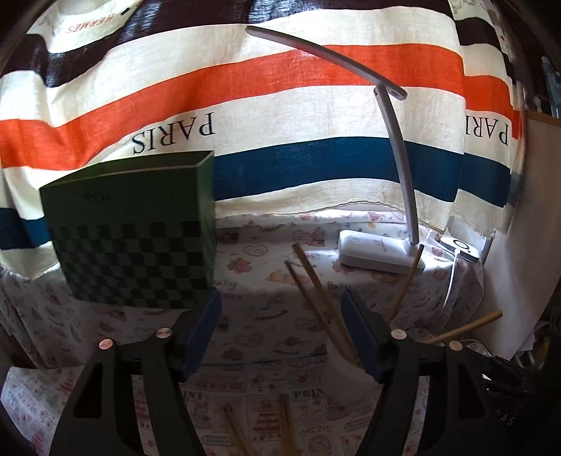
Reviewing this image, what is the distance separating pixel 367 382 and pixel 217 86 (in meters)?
0.405

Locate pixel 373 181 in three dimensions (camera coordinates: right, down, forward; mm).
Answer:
(142, -79, 297)

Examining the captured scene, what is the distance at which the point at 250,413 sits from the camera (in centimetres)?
19.9

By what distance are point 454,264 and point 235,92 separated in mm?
437

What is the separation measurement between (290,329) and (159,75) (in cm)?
34.3

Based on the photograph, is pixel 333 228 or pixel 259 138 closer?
pixel 259 138

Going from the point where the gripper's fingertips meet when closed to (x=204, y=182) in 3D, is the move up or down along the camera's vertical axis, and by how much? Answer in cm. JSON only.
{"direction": "up", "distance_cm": 7.8}

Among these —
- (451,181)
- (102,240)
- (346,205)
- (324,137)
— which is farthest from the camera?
(346,205)

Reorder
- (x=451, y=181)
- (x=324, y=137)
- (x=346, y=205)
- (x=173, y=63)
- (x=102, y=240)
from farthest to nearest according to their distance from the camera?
1. (x=346, y=205)
2. (x=324, y=137)
3. (x=451, y=181)
4. (x=173, y=63)
5. (x=102, y=240)

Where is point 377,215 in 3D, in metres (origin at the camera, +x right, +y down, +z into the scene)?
(0.174, -0.033, 0.353)

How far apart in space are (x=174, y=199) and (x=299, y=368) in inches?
11.01

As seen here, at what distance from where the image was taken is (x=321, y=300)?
23.5cm

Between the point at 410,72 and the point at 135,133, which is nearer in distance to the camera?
the point at 410,72

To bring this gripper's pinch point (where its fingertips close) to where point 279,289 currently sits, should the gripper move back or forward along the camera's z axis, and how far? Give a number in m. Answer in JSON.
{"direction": "forward", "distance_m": 0.095}

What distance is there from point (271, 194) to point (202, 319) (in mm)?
236

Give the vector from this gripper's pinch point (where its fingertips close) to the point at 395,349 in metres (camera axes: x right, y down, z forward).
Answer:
(0.045, 0.009, -0.065)

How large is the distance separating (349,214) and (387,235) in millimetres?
81

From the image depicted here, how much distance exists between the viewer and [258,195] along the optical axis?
29.7cm

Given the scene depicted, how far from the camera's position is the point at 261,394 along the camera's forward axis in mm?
228

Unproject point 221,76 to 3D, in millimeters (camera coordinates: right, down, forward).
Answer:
(-79, -217, 231)

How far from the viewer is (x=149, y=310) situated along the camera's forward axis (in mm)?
198

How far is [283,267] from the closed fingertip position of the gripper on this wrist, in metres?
0.133

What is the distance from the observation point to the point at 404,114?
0.213m

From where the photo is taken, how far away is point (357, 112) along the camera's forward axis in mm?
246

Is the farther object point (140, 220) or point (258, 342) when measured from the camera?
point (258, 342)

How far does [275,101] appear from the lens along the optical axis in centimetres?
24.6

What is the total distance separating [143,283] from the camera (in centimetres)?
16.1
